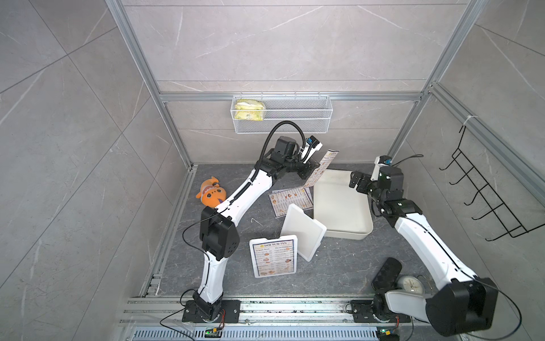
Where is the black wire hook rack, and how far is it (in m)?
(459, 155), 0.773 m
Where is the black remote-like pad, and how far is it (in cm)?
(388, 276), 80.5 cm
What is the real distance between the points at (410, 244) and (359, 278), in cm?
37.8
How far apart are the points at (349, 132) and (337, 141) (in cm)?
7.6
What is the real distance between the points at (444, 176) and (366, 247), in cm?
43.6
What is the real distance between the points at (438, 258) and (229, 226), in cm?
46.6
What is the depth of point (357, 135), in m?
1.125
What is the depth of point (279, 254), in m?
0.755
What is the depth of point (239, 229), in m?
0.967
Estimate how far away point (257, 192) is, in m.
0.596
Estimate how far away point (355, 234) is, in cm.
87.9
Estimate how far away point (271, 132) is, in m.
0.632
